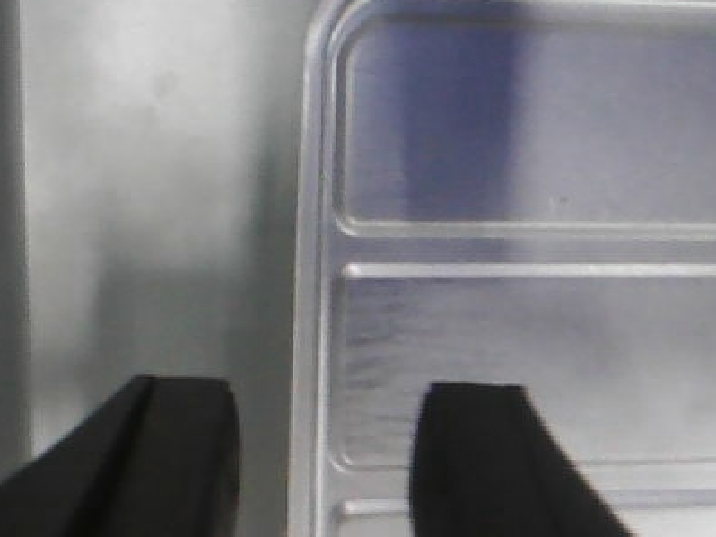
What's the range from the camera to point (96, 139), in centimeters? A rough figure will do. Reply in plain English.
Point (96, 139) appears at a camera distance of 16 cm.
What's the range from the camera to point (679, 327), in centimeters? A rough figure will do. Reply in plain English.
Point (679, 327) appears at a camera distance of 17 cm.
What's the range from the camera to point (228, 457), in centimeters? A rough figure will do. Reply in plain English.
Point (228, 457) appears at a camera distance of 10 cm.
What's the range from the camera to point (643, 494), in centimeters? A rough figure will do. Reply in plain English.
Point (643, 494) appears at a camera distance of 18 cm.
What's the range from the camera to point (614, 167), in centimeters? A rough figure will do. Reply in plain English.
Point (614, 167) appears at a camera distance of 17 cm.
